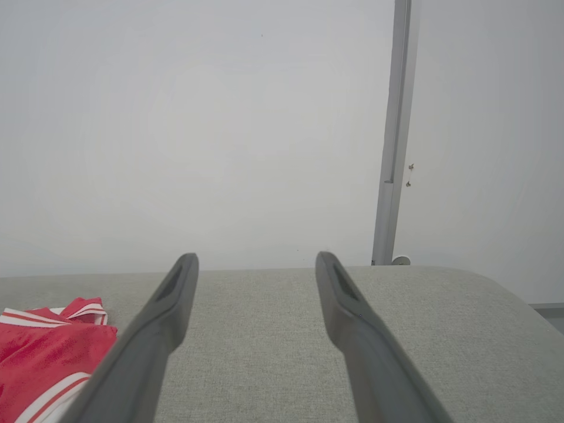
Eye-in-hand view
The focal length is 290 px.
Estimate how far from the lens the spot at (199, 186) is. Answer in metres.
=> Looks like 0.600 metres.
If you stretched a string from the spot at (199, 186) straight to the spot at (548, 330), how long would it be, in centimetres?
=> approx 57.6 centimetres
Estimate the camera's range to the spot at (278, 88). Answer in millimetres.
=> It's about 550 millimetres away.
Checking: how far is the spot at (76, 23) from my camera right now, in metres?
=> Approximately 0.485 metres.
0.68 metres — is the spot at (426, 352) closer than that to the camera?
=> Yep
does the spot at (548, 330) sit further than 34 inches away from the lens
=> Nope
